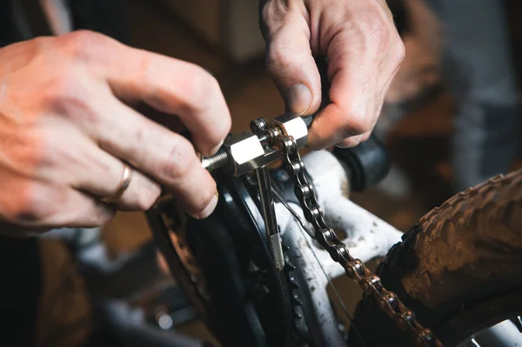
(1) Determine whether the spot at (289, 6) or the spot at (50, 214) is closer to the camera.
Solution: Going with the spot at (50, 214).
(2) From where this photo was taken, how far away is the spot at (371, 55), in millimetres? A rough figure will do.
Solution: About 421 millimeters from the camera.
(3) I need to know which is nearer the camera, the metal pin of tool at (270, 216) or the spot at (63, 67).
Solution: The spot at (63, 67) sits closer.
(4) If you measured straight from the metal pin of tool at (270, 216) to the spot at (63, 67) with a ruler, what would you get, in millimetres? A rough figure will do.
Solution: That's roughly 129 millimeters.
(5) How far is the spot at (289, 6) away from the spot at (371, 55), in millimetres? A rough figure will do.
Solution: Estimated: 67 millimeters.
